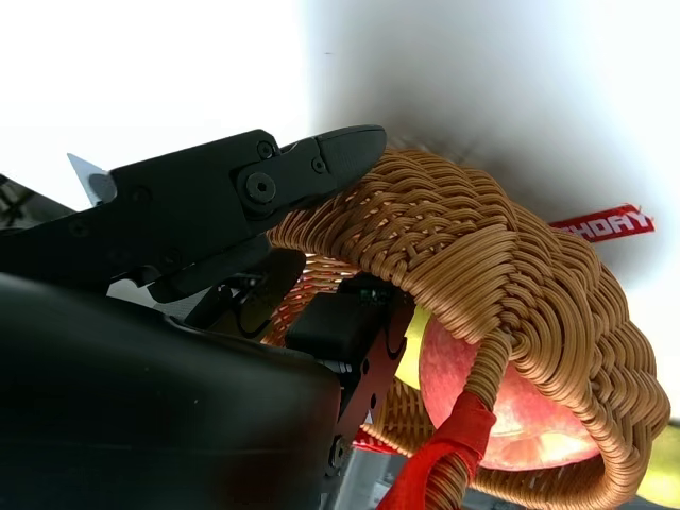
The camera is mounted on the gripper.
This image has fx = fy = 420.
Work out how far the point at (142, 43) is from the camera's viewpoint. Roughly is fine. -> About 21 centimeters from the camera.
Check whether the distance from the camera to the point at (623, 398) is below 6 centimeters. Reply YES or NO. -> NO.
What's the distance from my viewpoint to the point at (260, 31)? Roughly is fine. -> That's 18 centimeters.
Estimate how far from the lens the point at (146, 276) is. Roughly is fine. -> It's about 8 centimeters away.
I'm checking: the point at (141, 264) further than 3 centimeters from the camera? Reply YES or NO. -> YES.
